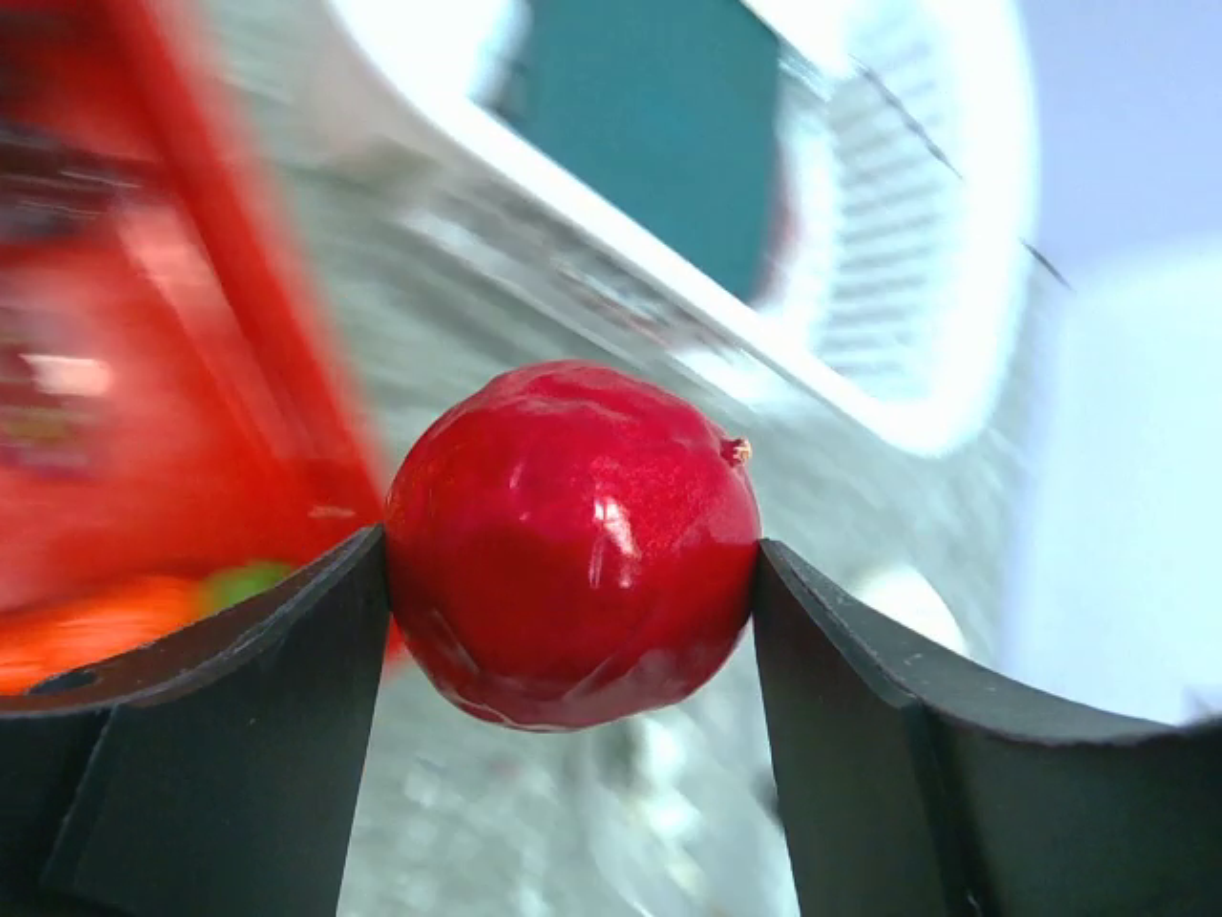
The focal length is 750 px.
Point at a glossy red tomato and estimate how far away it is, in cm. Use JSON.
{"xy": [573, 545], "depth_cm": 11.3}
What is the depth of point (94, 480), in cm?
30.7
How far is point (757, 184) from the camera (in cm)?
42.2
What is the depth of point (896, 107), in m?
0.50
